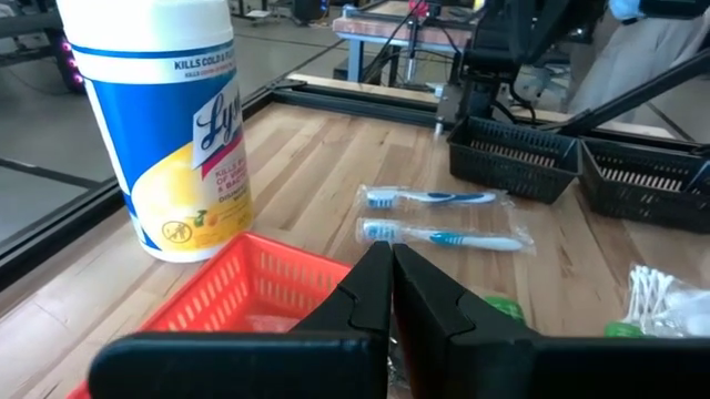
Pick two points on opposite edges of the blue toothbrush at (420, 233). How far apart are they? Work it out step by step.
Real size ≈ 16.9 cm
Opposite edges: (359, 228), (522, 243)
Size in pixels = √((522 − 359)² + (243 − 228)²) = 164 px
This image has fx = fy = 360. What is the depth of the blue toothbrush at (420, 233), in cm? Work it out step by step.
Depth = focal length × real size / size in pixels = 360 × 16.9 / 164 = 37.1 cm
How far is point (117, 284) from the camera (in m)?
0.297
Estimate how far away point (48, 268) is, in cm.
30.6
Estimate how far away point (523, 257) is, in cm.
35.6
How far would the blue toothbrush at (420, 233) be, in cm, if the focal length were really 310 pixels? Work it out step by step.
Depth = focal length × real size / size in pixels = 310 × 16.9 / 164 = 31.9 cm
